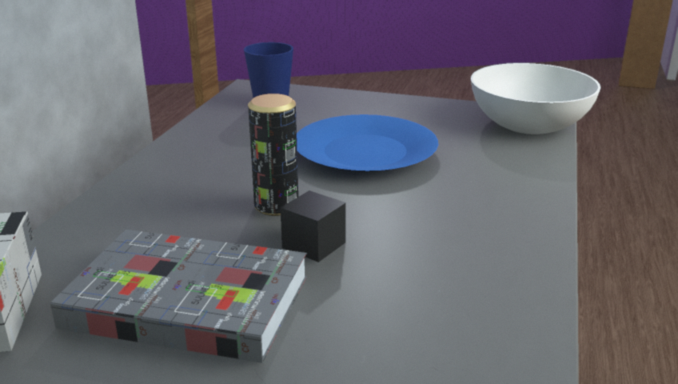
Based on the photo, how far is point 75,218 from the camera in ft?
2.744

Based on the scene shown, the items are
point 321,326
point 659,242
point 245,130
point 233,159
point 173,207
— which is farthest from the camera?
point 659,242

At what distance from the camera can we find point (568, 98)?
3.673 feet

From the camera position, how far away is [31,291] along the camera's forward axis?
691 millimetres

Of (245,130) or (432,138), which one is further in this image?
(245,130)

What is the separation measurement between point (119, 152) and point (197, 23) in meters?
0.970

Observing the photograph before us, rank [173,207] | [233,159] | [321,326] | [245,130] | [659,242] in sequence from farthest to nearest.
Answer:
1. [659,242]
2. [245,130]
3. [233,159]
4. [173,207]
5. [321,326]

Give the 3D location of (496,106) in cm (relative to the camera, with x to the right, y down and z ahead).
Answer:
(22.4, -12.1, 102.5)

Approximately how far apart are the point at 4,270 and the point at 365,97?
71.8 cm

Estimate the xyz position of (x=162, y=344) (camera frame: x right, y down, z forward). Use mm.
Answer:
(-154, 133, 627)

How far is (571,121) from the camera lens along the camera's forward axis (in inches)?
40.31

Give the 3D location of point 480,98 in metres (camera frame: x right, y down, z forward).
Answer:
(0.206, -0.137, 1.046)

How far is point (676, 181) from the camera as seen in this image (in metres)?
2.414

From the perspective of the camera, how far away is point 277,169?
31.85 inches

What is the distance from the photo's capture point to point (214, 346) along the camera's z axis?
61.3 centimetres

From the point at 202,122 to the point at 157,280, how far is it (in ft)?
1.583

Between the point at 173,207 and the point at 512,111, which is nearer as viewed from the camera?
the point at 173,207

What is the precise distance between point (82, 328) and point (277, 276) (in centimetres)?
18.0

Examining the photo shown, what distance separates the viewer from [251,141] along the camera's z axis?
31.84 inches

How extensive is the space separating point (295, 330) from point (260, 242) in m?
0.163

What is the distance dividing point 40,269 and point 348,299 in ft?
1.054

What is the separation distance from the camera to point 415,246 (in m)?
0.777
